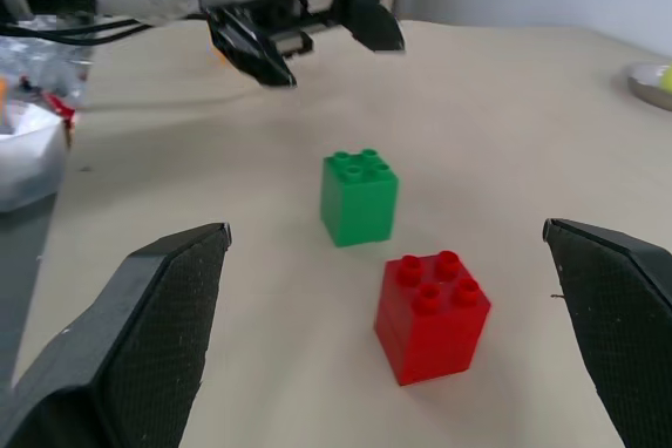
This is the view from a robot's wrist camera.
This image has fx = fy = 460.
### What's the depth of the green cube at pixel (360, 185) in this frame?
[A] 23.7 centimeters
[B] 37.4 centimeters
[A]

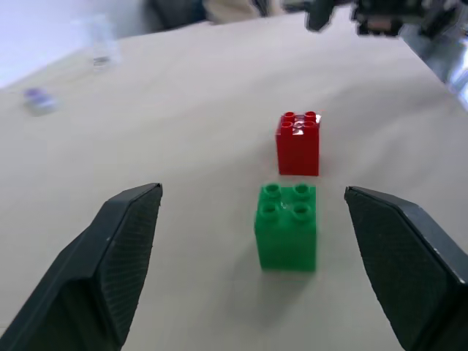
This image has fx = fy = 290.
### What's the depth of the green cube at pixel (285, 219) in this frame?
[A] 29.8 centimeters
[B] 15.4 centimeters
[B]

